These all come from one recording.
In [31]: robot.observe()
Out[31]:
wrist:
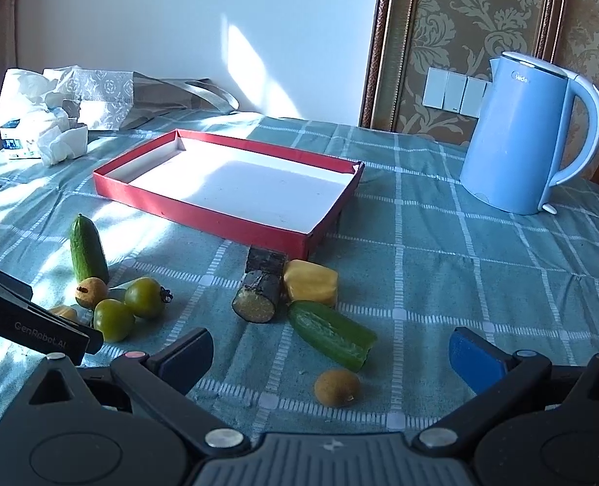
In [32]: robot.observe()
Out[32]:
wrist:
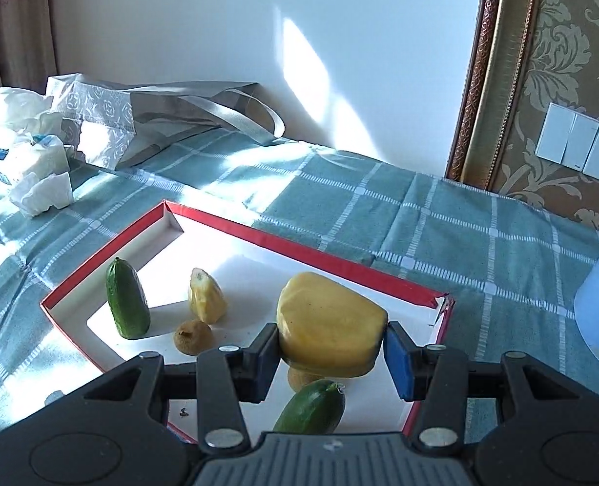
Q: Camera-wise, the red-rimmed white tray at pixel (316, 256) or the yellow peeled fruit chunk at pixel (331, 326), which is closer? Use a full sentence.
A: When the red-rimmed white tray at pixel (316, 256) and the yellow peeled fruit chunk at pixel (331, 326) are compared by distance to the camera, the closer is the yellow peeled fruit chunk.
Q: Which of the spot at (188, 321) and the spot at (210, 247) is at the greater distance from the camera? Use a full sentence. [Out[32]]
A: Looking at the spot at (188, 321) and the spot at (210, 247), the one further back is the spot at (210, 247).
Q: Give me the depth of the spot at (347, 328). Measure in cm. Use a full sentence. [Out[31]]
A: Along the camera's viewing axis, the spot at (347, 328) is 26.1 centimetres out.
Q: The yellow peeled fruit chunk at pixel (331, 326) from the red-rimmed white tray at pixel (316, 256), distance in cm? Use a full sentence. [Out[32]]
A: The vector from the yellow peeled fruit chunk at pixel (331, 326) to the red-rimmed white tray at pixel (316, 256) has a length of 20.1 centimetres.
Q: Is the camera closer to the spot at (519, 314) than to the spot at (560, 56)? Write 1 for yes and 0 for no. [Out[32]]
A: 1
